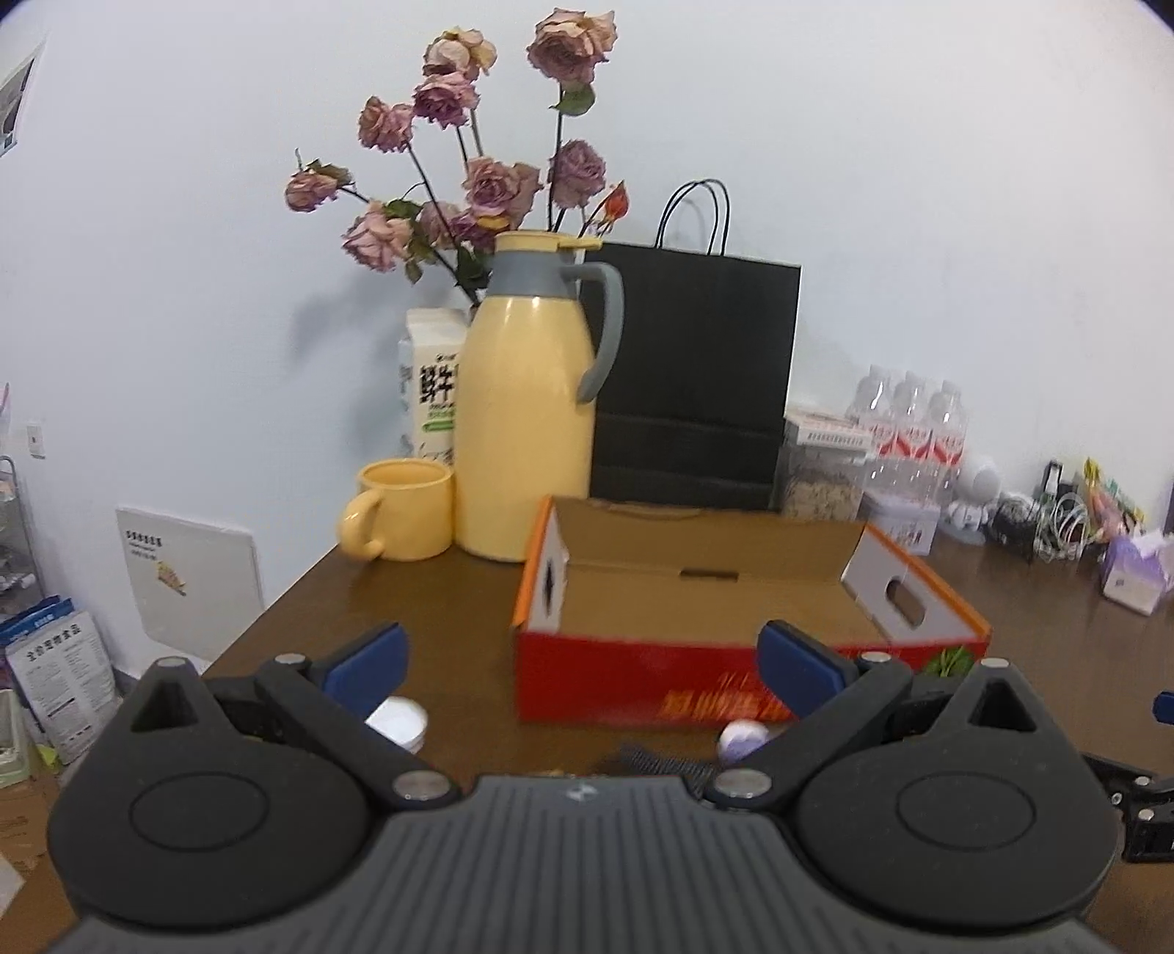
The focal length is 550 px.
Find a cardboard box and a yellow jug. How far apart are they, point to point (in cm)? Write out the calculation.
Cardboard box: at (642, 610), depth: about 45.7 cm
Yellow jug: at (532, 379), depth: about 47.6 cm
Difference across the image: about 22.2 cm
Depth difference = 47.6 - 45.7 = 1.9 cm
Total distance = sqrt(difference across the image^2 + depth difference^2) = sqrt(22.2^2 + 1.9^2) = 22.3 cm
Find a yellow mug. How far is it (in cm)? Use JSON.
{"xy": [401, 511], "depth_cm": 48.8}
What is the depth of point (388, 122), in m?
0.461
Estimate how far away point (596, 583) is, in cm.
49.7
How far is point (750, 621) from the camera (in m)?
0.449
